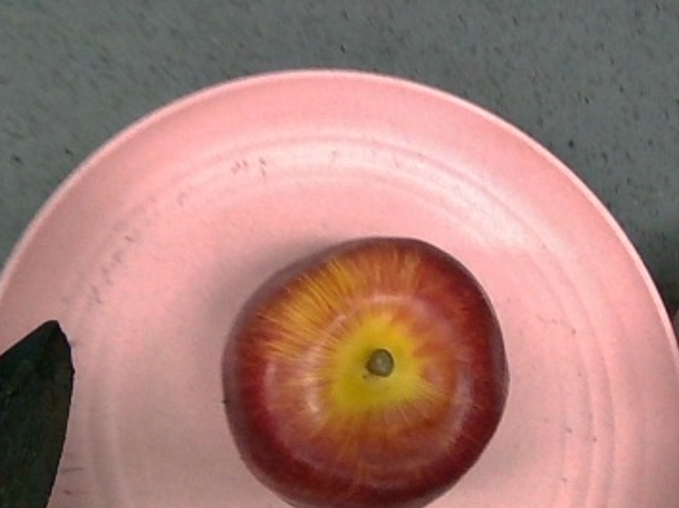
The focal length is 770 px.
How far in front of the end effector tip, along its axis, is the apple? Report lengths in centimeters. Roughly 6.8 cm
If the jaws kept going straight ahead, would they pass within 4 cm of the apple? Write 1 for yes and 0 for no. 0
